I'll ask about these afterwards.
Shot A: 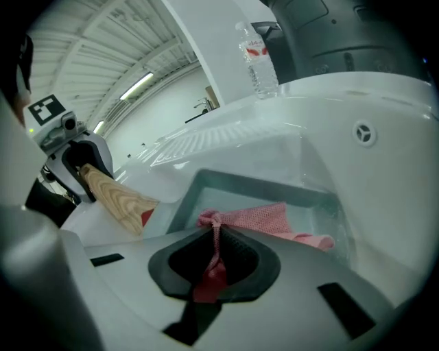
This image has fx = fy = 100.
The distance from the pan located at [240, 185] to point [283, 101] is 0.205 m.
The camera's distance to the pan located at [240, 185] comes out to 0.133 m.
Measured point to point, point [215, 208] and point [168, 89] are 4.386 m apart.
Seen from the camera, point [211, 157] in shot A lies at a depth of 0.164 m.
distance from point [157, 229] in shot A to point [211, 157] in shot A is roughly 0.124 m
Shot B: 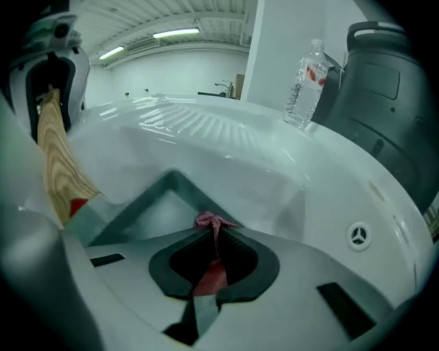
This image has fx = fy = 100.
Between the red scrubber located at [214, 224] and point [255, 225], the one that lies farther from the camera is point [255, 225].
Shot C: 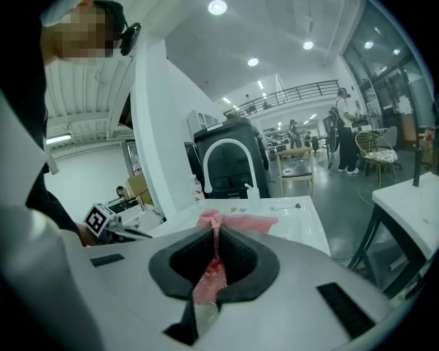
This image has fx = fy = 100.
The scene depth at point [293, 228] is 0.312 m.
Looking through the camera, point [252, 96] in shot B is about 0.290 m away.
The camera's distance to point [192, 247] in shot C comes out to 0.070 m.
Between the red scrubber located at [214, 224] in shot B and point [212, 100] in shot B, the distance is 0.304 m.
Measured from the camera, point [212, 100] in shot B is 0.257 m away.
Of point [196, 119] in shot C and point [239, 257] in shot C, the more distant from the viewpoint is point [196, 119] in shot C.
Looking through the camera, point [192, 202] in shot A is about 0.126 m away.
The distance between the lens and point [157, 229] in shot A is 0.081 m.
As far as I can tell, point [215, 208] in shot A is 0.131 m from the camera.
